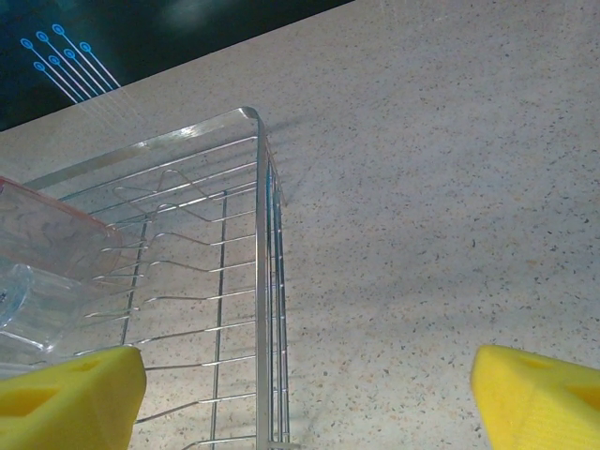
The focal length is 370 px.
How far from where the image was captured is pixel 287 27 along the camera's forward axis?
0.600 meters

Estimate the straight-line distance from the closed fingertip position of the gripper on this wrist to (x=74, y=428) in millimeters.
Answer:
51

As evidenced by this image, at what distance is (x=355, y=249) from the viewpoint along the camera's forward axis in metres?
0.353

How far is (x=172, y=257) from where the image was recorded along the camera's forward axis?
1.416 feet

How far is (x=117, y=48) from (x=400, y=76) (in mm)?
502

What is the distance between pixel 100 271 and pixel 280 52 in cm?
41.0

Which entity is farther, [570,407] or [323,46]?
[323,46]

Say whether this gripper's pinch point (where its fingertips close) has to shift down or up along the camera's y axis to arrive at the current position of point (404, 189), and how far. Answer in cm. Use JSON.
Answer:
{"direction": "up", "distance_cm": 7.4}

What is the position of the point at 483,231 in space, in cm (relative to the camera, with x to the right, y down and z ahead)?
(15.9, 0.2, 31.9)

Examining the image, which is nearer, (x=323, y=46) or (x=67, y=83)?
(x=323, y=46)

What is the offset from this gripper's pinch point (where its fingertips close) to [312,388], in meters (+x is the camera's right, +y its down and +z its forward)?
(0.008, 0.098, 0.210)

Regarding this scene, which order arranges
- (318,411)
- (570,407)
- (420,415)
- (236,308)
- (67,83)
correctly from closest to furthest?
(570,407) → (420,415) → (318,411) → (236,308) → (67,83)

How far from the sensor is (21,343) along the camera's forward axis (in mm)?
317

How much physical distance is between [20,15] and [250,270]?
0.603 m

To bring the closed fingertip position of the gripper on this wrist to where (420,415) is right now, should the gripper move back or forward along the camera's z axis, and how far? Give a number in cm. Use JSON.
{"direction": "forward", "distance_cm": 17.4}

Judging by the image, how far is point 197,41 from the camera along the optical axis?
2.066 feet

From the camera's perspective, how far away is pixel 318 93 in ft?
1.601

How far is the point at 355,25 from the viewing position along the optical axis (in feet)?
1.761

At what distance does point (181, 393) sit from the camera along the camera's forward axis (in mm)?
341

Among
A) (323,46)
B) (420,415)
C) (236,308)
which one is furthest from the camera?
(323,46)

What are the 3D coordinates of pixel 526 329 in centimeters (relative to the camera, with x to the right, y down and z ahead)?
(16.8, 7.5, 27.1)

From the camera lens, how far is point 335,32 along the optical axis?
54.5cm

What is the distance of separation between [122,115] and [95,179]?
0.141 meters

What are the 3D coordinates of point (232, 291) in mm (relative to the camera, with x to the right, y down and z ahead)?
(-71, 64, 378)

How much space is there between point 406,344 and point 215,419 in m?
0.177

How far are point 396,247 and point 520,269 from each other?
10.2cm
